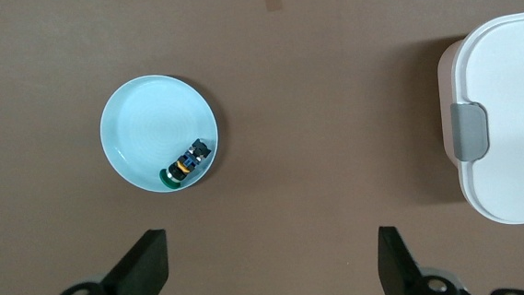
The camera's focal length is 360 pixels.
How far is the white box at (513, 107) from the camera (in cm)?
39.8
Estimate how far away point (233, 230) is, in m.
0.581
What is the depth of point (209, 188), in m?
0.574
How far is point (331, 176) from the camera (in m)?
0.560
